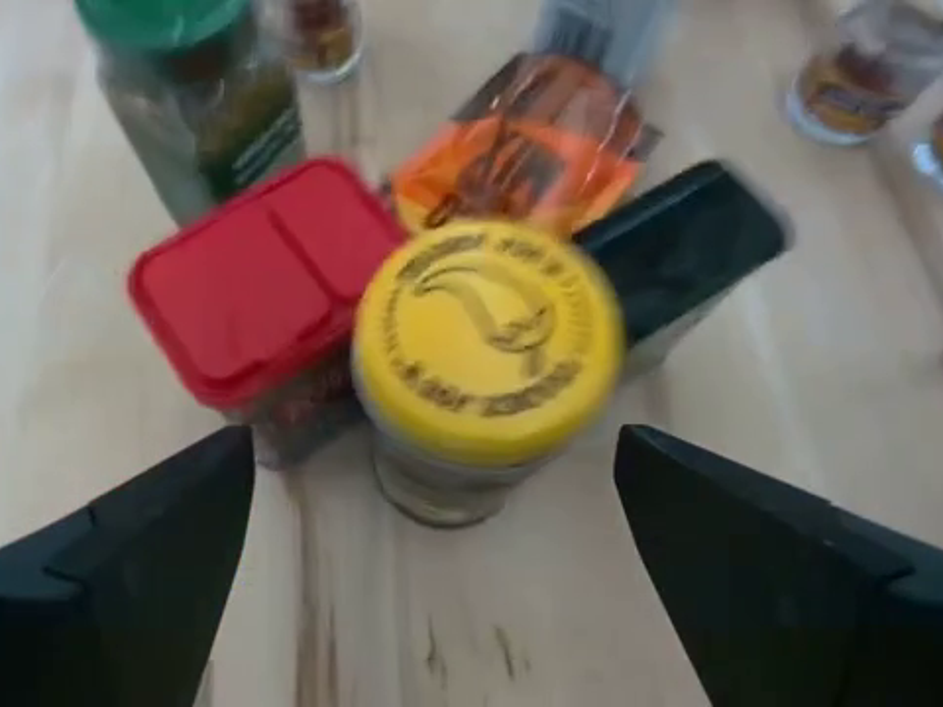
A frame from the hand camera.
Q: What's the horizontal offset of the yellow-lidded jar at (490,321) from the tool tip in this view? Use a full sentence.
A: Seen from the wrist camera, the yellow-lidded jar at (490,321) is offset from the fingertips by 10 mm right.
Q: Is the orange-red packet at (533,158) leftwards compared to the claw?
A: no
Q: Give me the depth of the orange-red packet at (533,158). Use a full sentence.
A: The orange-red packet at (533,158) lies at roughly 239 mm from the camera.
Q: Compute the up-down displacement of the orange-red packet at (533,158) from the gripper's pointing axis in the tool frame. Use a full sentence.
A: In the gripper frame, the vertical correction needed to align with the orange-red packet at (533,158) is 38 mm up.
Q: Please estimate how far the yellow-lidded jar at (490,321) lies ahead of the gripper tips along its pointing axis. Use a full sentence.
A: Depth-wise, along the approach, the yellow-lidded jar at (490,321) lies in front of the fingers by 16 mm.
